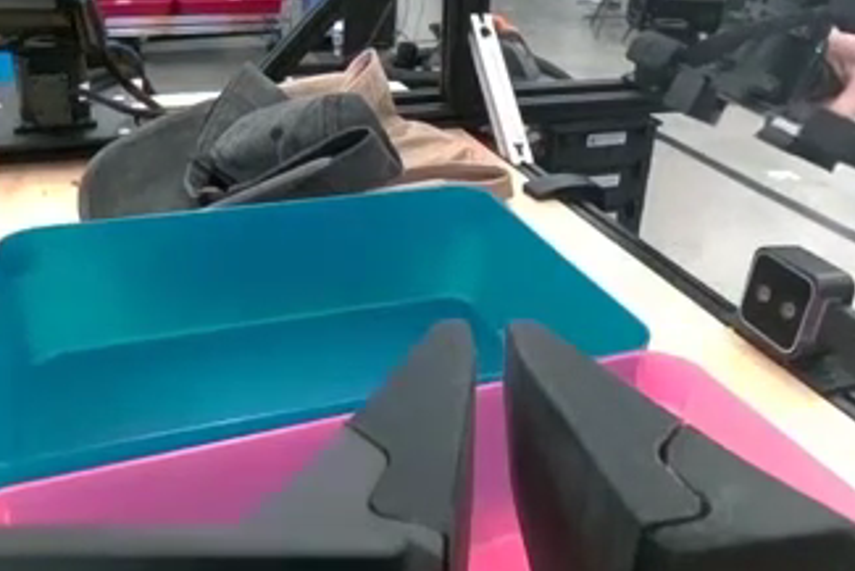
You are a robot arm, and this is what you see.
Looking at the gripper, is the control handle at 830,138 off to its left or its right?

right

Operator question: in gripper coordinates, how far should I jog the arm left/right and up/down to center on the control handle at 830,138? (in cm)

21.5 centimeters to the right; 6.3 centimeters down

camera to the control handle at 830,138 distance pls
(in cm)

46.3 centimeters

